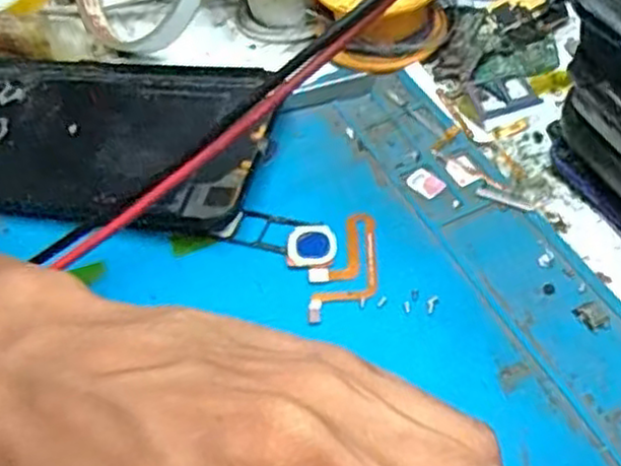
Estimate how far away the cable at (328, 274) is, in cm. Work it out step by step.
Edges: (315, 225), (315, 325)
True size ~ 3.2 cm
Size in the image = 325 - 225 = 100 px
Focal length ~ 750 px
Depth = focal length * true size / size in the image = 750 * 3.2 / 100 = 24.0 cm
